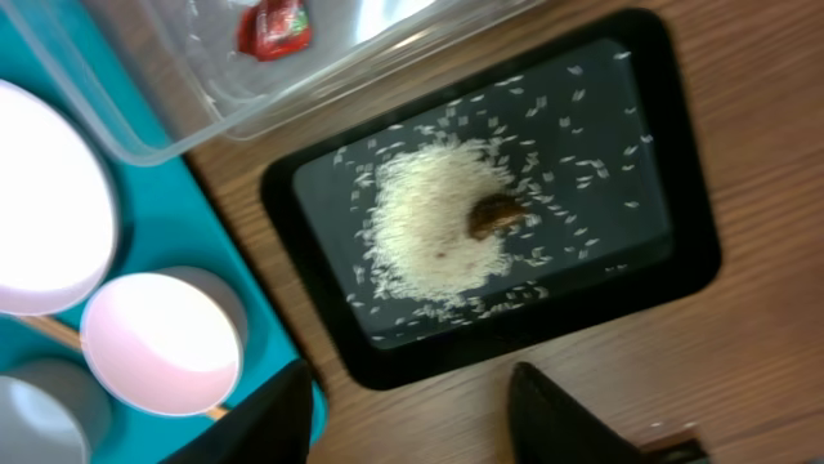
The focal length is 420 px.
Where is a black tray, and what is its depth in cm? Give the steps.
Position in the image: (657, 262)
Opposite edges: (314, 300), (692, 136)
Size in the image = sqrt((692 - 314)**2 + (300 - 136)**2) = 412 px
Actual size ~ 27.5 cm
Distance from the camera = focal length * actual size / size in the image = 420 * 27.5 / 412 = 28.0 cm
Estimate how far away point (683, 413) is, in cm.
34.9
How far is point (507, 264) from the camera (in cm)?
31.9
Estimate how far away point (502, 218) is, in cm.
28.5
